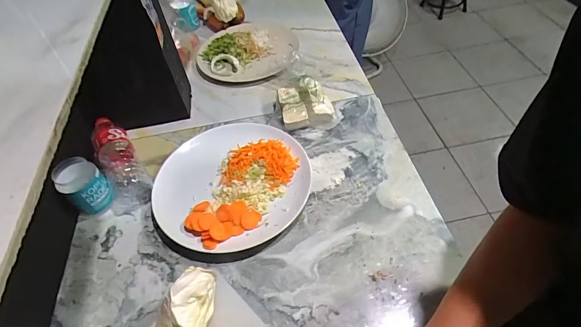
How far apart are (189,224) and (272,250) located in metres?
0.136

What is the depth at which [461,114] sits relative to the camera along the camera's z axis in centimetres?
177.0

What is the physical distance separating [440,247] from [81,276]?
0.539m

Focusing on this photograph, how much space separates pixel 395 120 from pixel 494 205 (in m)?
0.616

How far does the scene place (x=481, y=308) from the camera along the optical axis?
341 mm

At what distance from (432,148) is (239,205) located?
1.392 metres

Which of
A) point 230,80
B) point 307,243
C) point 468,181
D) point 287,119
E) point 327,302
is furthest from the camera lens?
point 468,181

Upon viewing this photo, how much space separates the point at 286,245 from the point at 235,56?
1.601ft

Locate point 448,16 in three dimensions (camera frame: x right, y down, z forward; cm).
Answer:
(96.8, -90.3, 215.7)

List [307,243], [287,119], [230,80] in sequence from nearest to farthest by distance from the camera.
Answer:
[307,243] → [287,119] → [230,80]

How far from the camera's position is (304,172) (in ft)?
1.998

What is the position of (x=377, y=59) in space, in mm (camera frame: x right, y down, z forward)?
(475, -564, 1915)

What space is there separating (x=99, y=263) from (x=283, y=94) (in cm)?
43.3

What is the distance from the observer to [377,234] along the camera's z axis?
0.541m

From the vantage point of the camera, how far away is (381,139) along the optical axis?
0.658m

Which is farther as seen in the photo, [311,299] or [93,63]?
[93,63]

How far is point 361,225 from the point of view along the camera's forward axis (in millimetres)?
551

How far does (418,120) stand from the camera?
1865mm

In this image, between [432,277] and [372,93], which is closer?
[432,277]

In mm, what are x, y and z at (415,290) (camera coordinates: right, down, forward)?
(173, 175, 485)

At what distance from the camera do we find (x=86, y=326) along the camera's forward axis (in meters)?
0.486

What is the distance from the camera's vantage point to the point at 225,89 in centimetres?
77.2

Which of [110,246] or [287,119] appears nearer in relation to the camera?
[110,246]
